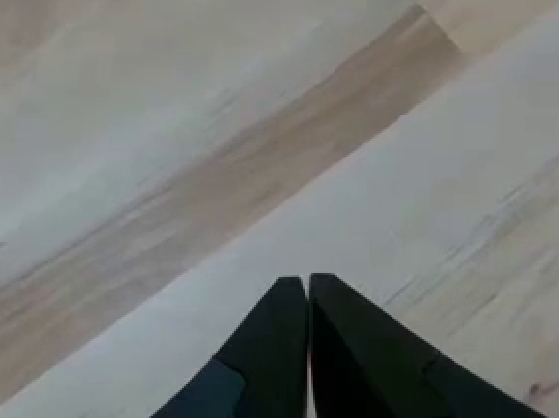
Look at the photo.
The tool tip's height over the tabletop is 0.09 m.
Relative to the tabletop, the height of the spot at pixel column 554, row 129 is 0.00 m.
